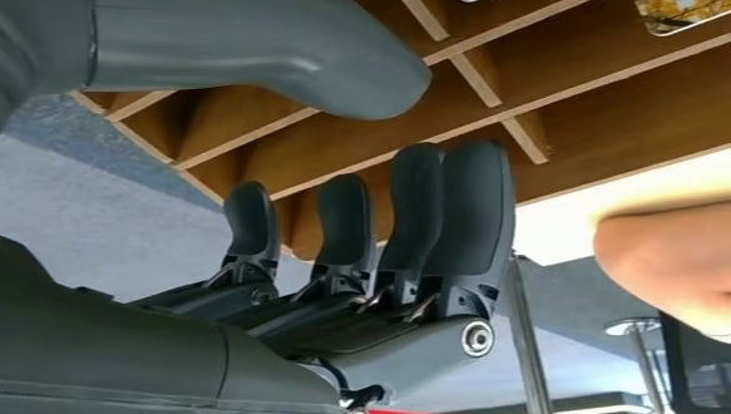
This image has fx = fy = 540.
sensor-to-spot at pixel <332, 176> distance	5.9 in
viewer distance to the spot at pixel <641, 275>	14.5 in
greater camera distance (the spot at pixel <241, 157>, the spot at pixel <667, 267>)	the spot at pixel <667, 267>
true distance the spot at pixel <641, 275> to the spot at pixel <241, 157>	12.5 in
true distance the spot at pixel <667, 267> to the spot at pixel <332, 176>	12.5 in
